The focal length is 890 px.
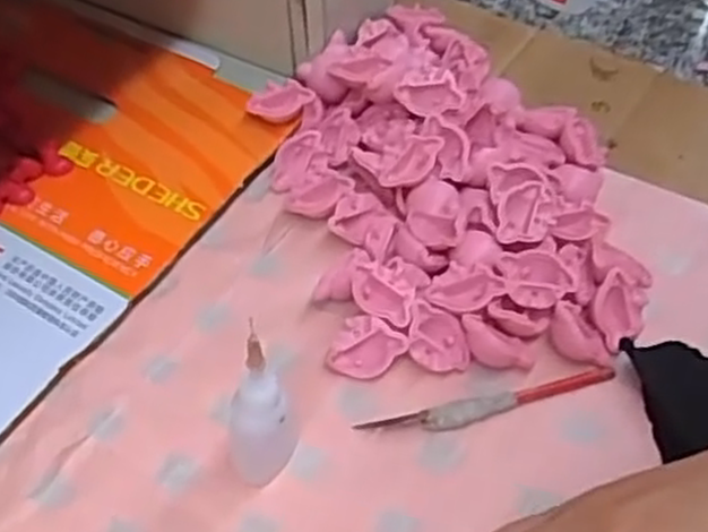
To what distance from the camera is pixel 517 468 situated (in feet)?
1.310

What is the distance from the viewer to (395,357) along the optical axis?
41.5 centimetres

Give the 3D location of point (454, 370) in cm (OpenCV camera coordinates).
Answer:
(4.6, 4.9, 42.2)

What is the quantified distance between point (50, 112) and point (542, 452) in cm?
33.8

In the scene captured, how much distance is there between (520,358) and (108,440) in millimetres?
195

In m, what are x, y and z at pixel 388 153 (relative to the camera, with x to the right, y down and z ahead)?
(0.018, -0.059, 0.474)

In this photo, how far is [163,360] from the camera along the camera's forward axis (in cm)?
42.6

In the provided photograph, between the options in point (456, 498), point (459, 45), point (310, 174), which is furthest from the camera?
point (459, 45)

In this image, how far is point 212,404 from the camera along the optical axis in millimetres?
411

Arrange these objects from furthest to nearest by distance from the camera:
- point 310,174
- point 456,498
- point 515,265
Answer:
point 310,174
point 515,265
point 456,498

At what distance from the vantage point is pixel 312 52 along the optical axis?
0.528 m

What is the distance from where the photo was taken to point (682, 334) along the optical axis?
43.2 centimetres

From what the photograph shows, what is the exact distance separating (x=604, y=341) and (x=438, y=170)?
0.398 ft

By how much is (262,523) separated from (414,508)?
0.066 metres

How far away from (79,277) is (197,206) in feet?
0.242

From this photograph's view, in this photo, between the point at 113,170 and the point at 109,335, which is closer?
the point at 109,335

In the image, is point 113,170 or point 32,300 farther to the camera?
point 113,170

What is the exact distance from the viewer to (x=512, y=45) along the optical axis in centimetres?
57.4

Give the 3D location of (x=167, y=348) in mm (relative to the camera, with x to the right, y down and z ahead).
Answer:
(-92, 41, 432)

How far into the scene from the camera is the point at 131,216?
470 millimetres

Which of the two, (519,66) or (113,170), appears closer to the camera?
(113,170)

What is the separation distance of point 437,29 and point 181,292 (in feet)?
0.767

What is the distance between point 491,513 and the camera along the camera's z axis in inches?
15.19
